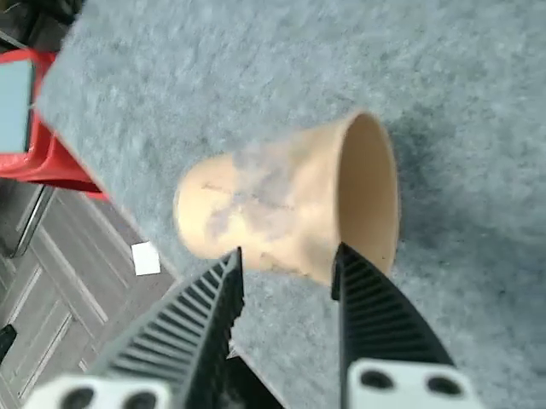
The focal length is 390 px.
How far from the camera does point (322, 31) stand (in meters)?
0.193

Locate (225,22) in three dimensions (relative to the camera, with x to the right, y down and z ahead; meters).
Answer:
(-0.023, -0.102, 0.222)

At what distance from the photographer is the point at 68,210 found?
123.8cm

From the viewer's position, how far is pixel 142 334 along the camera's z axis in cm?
8.8

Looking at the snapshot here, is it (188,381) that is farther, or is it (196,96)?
(196,96)

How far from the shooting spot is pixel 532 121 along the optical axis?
167 mm

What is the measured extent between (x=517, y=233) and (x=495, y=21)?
0.093 metres

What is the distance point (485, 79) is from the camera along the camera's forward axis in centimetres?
17.2

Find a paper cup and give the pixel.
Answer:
(281,200)

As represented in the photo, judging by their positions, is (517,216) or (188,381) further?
(517,216)

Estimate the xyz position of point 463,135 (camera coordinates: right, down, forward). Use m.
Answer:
(0.088, -0.030, 0.174)

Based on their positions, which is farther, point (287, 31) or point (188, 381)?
point (287, 31)

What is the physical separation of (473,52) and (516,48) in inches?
0.67

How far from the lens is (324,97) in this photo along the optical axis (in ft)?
0.635

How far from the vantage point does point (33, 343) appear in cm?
133.0

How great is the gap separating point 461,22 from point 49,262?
139.3 centimetres

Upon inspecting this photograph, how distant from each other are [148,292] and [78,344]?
1.097 feet

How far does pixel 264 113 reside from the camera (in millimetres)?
207
